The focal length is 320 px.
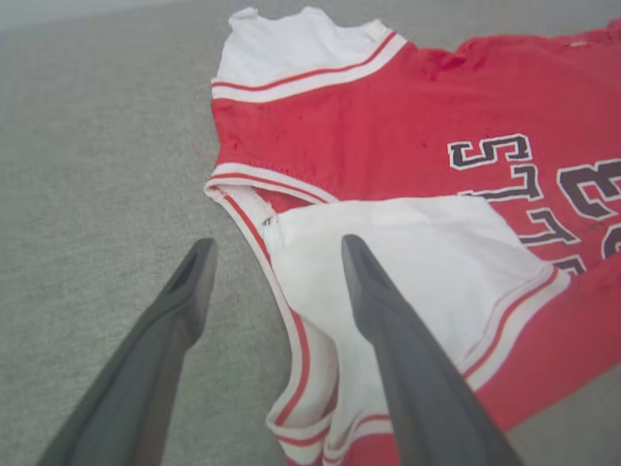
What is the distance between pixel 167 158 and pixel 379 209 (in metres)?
0.139

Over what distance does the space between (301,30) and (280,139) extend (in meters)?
0.133

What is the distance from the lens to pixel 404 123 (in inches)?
9.15

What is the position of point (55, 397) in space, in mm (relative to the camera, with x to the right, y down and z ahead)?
(-118, 76, 138)

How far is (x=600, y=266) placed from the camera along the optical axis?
0.198 metres

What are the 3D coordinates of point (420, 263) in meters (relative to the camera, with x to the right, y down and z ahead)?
(0.058, 0.016, 0.169)

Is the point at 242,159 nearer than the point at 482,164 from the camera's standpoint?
Yes

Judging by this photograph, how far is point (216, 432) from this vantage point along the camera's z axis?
14.4 cm

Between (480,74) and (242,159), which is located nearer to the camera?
(242,159)

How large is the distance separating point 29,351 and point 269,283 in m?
0.122

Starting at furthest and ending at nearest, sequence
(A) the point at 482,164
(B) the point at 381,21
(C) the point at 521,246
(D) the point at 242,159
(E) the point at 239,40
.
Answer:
(B) the point at 381,21
(E) the point at 239,40
(A) the point at 482,164
(D) the point at 242,159
(C) the point at 521,246

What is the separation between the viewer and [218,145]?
210 millimetres

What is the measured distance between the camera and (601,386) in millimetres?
181

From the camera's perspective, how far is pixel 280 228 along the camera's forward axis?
0.573 ft

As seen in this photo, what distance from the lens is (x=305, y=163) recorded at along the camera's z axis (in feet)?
0.672

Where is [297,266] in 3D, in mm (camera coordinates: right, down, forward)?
(-6, 17, 165)

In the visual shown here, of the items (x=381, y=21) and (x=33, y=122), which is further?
(x=381, y=21)

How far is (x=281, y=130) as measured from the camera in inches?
8.53

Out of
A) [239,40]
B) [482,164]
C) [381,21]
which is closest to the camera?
[482,164]

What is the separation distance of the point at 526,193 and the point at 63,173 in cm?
30.6

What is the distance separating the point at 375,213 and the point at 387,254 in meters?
0.025

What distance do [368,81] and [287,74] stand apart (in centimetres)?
6.5

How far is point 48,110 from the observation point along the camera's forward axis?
0.704ft
